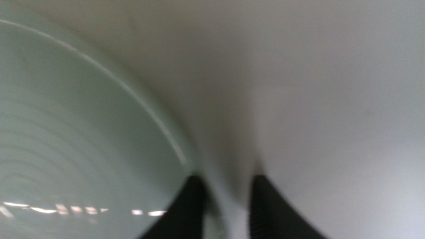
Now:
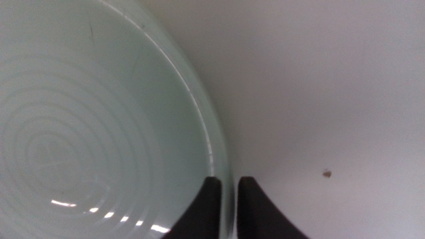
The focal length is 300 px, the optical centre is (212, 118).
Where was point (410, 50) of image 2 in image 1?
out of view
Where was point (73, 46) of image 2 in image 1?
out of view
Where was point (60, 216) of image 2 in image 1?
out of view
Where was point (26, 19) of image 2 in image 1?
out of view
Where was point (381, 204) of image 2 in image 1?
out of view
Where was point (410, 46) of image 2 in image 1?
out of view
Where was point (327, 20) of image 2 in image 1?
out of view
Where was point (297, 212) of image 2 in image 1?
out of view
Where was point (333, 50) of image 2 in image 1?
out of view
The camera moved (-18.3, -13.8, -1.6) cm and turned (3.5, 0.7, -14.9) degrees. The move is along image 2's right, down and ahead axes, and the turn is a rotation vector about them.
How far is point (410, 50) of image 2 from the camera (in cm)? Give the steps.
In image 1: out of view, so can't triangulate
Estimated depth ≈ 11.5 cm
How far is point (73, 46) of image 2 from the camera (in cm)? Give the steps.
In image 1: out of view, so can't triangulate
Estimated depth ≈ 13.4 cm
